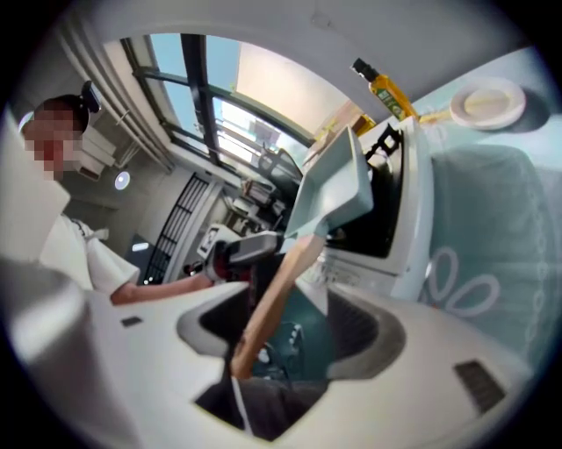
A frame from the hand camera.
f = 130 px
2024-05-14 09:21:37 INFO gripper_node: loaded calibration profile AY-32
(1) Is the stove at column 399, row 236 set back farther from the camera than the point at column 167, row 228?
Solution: No.
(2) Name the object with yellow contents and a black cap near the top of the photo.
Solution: It is a bottle.
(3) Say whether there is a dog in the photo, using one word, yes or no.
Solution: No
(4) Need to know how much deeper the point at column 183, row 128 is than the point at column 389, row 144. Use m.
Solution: 2.27 meters.
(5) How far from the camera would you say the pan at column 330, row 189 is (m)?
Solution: 0.25 meters.
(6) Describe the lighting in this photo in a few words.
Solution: Bright daylight from the windows
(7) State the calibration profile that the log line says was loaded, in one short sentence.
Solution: The loaded calibration profile was AY-32.
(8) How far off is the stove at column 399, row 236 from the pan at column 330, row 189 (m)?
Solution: 0.16 meters.
